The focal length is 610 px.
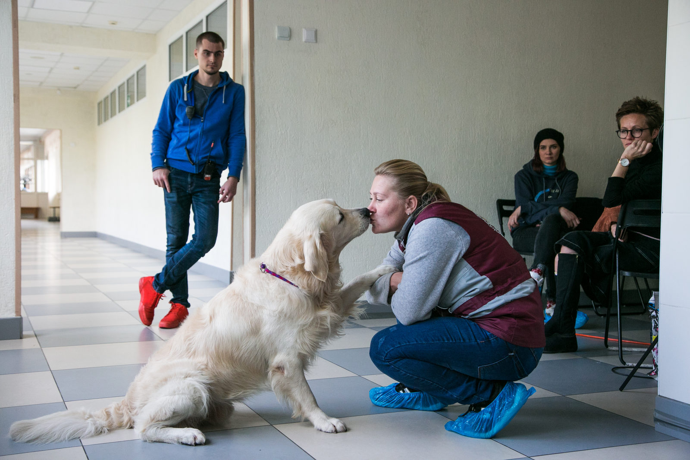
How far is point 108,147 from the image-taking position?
1195 centimetres

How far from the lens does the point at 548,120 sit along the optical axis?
4.67 metres

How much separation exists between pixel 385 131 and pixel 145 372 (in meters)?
2.69

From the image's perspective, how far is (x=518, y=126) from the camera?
4.59 m

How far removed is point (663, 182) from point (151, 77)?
26.4ft

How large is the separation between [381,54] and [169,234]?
1880 mm

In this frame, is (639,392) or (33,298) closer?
(639,392)

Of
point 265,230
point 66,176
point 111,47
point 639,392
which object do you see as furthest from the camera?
point 66,176

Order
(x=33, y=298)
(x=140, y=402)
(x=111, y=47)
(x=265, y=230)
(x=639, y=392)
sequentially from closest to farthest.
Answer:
(x=140, y=402)
(x=639, y=392)
(x=265, y=230)
(x=33, y=298)
(x=111, y=47)

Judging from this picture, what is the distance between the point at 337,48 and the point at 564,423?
284 centimetres

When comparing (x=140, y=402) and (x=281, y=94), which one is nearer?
(x=140, y=402)

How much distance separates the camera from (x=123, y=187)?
1071 centimetres

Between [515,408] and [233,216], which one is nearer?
[515,408]

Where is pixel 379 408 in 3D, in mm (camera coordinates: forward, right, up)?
(2322, 132, -680)

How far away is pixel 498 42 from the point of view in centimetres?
450

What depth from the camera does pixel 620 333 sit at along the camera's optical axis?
2.89 metres

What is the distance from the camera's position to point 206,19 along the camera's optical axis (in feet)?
21.2

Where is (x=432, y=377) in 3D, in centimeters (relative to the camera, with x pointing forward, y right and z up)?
(207, 30, -50)

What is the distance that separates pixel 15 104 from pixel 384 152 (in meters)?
2.29

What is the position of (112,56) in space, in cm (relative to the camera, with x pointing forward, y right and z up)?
(907, -346, 259)

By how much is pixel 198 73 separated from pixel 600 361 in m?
2.91

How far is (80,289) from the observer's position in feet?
17.6

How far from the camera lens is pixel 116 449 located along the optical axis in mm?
1861
